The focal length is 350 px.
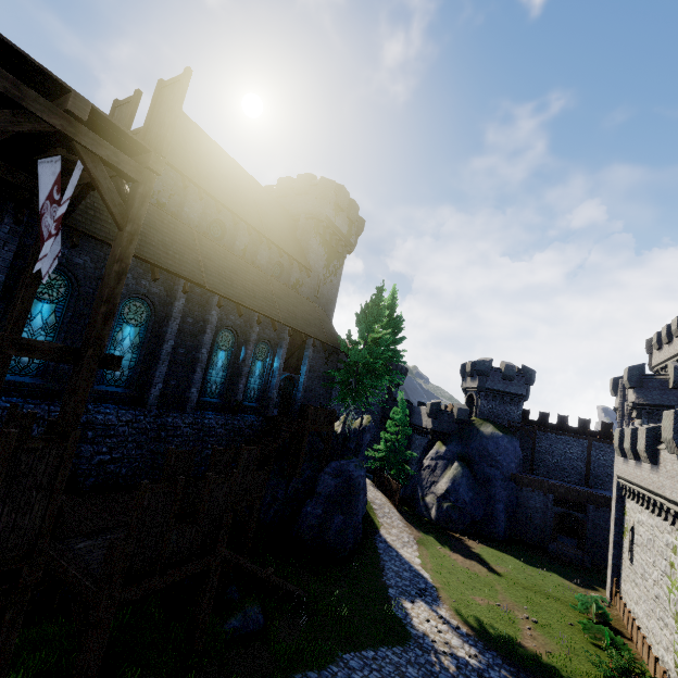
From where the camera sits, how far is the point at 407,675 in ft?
42.7

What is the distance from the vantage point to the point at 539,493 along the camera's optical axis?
32707 millimetres

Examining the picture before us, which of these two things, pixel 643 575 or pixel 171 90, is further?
pixel 643 575

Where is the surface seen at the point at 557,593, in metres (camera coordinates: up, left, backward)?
(-16.91, -14.53, -22.76)

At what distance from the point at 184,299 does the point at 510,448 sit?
112ft

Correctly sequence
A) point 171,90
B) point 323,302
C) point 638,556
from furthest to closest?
point 323,302, point 638,556, point 171,90

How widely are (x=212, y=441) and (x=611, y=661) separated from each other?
20.9m

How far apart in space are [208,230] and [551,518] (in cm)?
3746

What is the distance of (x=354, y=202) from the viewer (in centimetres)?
3355

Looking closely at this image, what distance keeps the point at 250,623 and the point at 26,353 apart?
11.7 m

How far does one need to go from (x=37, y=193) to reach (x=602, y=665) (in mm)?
28840

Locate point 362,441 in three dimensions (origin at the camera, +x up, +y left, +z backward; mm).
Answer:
(-8611, -1964, -29025)

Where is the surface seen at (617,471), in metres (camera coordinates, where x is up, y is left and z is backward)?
(-9.33, -19.69, -24.28)

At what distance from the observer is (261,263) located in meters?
24.5

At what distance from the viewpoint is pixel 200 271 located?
55.7 feet

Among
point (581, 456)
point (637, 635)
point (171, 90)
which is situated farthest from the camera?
point (581, 456)

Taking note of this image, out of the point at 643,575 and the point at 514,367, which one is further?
the point at 514,367

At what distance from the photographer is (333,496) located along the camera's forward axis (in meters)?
22.1

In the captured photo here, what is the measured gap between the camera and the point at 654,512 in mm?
18265

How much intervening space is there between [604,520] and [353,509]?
78.2ft

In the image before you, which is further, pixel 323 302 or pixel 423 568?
pixel 323 302

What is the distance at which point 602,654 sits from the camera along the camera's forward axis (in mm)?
17173

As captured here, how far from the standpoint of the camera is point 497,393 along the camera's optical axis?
3992 centimetres
